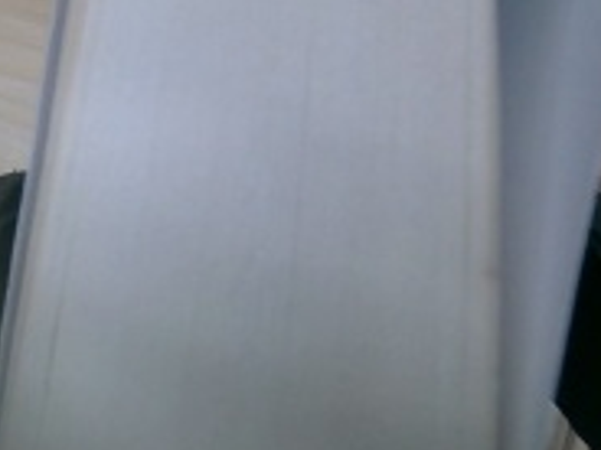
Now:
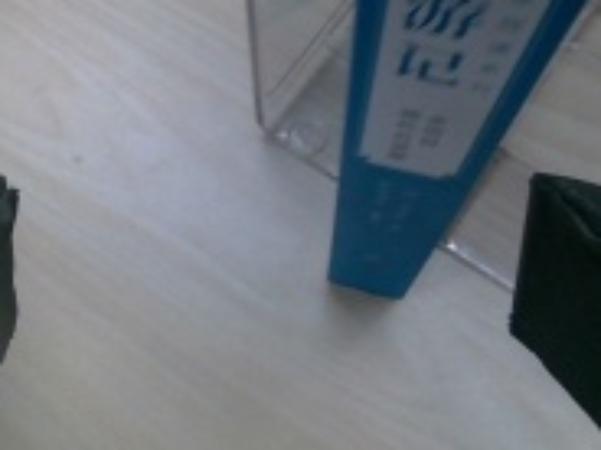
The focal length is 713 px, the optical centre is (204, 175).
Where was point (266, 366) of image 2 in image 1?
out of view
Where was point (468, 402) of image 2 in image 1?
out of view
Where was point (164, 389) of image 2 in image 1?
out of view
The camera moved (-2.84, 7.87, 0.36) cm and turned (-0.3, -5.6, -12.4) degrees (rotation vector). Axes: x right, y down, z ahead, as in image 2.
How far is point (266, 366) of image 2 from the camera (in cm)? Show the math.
In image 1: out of view, so can't triangulate
Estimated depth ≈ 25.6 cm
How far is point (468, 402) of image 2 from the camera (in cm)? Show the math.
In image 1: out of view, so can't triangulate
Estimated depth ≈ 24.3 cm
